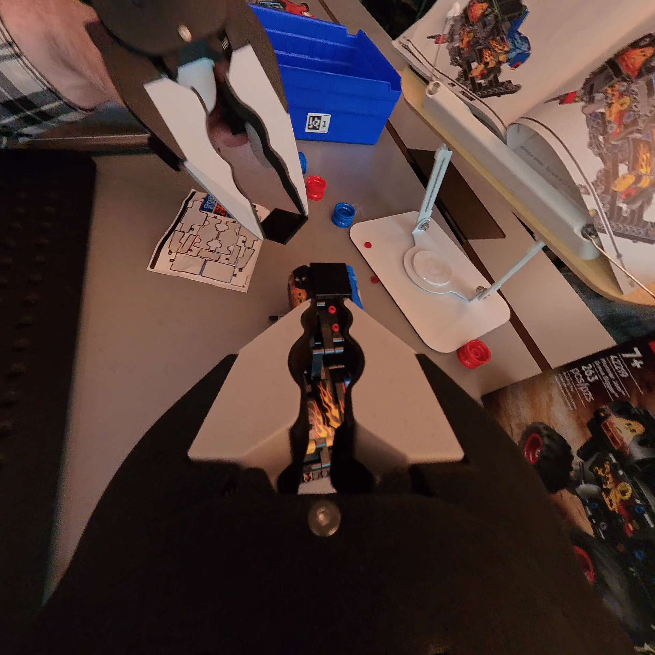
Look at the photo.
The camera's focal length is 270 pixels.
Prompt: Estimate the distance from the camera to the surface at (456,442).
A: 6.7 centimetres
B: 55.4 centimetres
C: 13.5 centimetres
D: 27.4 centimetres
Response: A

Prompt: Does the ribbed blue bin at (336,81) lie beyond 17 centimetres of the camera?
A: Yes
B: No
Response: A

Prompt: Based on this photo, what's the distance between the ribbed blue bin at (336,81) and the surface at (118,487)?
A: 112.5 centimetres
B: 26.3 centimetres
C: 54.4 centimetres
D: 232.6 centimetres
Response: C

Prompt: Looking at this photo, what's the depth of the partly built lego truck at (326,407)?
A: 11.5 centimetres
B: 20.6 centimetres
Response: B

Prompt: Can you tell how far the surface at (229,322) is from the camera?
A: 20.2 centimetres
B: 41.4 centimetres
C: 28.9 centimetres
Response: C

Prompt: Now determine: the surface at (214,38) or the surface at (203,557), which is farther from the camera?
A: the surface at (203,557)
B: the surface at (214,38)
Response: B

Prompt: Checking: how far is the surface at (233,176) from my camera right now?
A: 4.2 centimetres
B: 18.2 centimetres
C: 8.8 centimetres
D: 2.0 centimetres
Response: B

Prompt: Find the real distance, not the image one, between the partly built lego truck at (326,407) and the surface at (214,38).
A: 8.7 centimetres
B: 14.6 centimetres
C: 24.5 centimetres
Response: C

